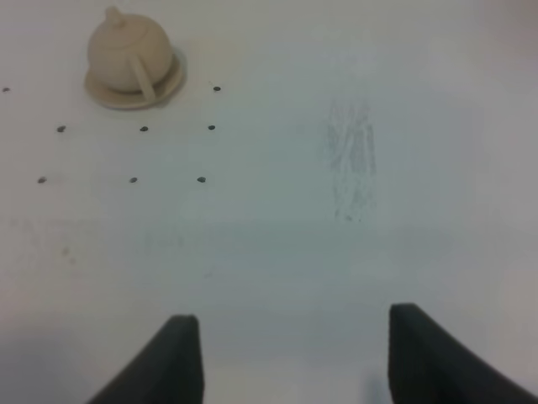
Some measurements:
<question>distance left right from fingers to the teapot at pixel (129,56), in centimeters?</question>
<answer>left by 12.9</answer>
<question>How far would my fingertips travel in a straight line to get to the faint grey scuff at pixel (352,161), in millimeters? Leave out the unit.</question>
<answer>386</answer>
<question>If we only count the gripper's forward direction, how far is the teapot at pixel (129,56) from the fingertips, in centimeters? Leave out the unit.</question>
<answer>43.1</answer>
